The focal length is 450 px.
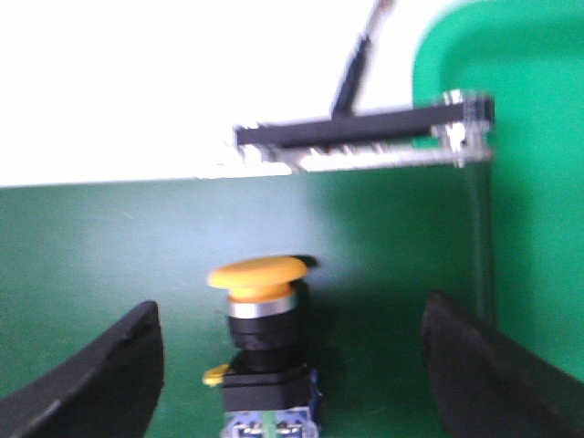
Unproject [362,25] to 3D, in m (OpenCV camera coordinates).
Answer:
(0.041, -0.102, 0.253)

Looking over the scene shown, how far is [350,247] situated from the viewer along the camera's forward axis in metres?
0.188

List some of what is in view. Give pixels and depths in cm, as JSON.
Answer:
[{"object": "green bin", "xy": [529, 109], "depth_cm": 23.9}, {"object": "green belt", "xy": [109, 246], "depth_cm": 20.0}, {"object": "button", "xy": [265, 351], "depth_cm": 17.0}]

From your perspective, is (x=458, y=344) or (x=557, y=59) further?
(x=557, y=59)

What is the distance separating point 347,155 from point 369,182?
1.5 centimetres

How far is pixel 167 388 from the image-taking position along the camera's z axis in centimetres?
19.9

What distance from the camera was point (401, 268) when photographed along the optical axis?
7.29 inches

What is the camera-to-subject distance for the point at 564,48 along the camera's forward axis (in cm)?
23.3

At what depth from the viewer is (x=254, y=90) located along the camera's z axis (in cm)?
26.4

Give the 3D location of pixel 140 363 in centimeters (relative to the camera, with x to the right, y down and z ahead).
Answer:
(-3.2, 3.3, 9.7)

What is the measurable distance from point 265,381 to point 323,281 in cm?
4.6

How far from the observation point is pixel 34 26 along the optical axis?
0.280m

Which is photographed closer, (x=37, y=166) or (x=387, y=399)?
(x=387, y=399)

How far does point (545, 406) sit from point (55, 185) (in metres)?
0.201

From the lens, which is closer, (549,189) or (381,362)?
(381,362)

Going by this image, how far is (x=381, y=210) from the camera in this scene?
0.186 metres

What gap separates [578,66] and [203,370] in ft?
0.790

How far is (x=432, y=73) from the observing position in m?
0.217
